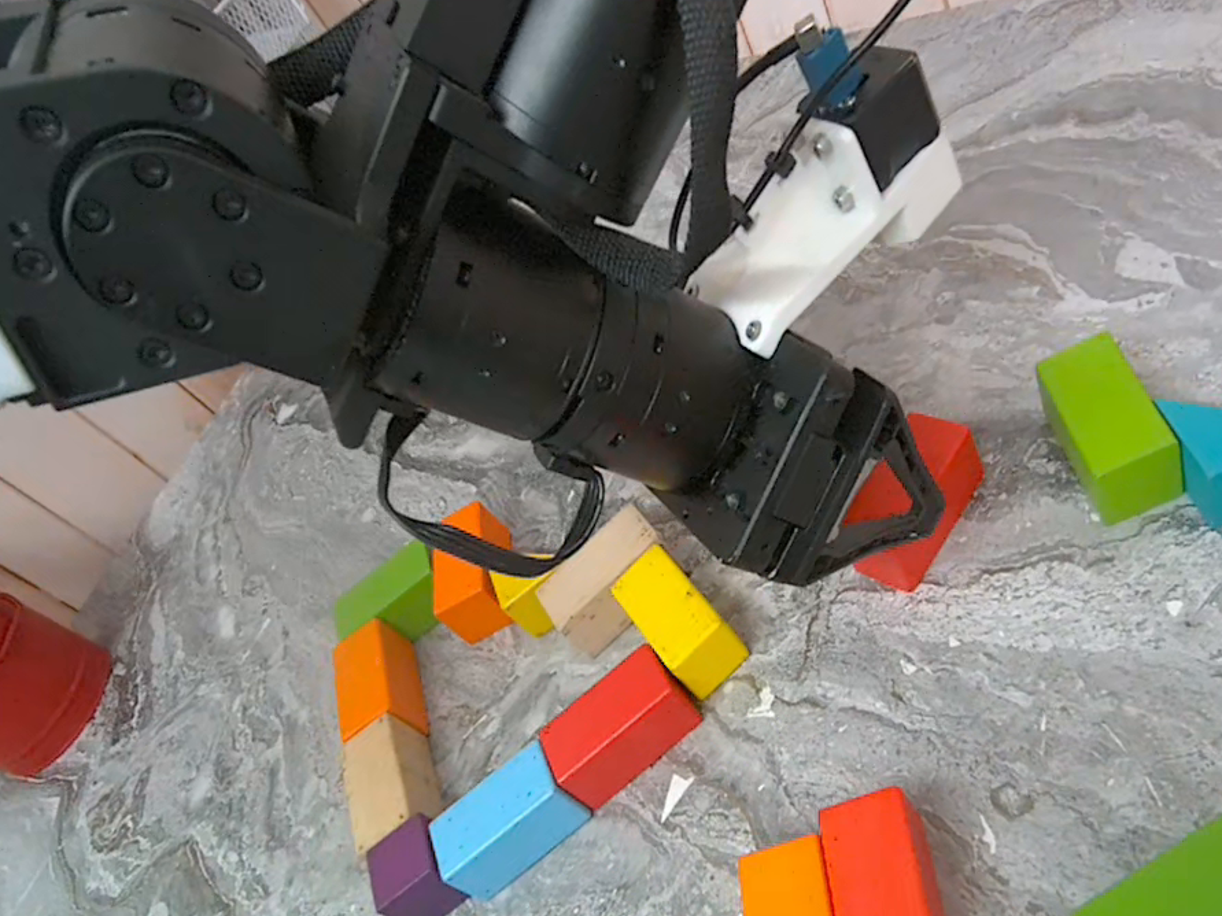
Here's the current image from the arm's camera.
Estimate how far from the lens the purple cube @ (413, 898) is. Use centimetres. 37.3
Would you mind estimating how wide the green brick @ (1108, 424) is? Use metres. 0.035
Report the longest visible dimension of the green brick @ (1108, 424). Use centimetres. 6.5
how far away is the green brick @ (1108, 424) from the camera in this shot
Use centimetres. 33.2
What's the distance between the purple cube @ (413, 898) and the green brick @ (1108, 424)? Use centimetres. 31.9
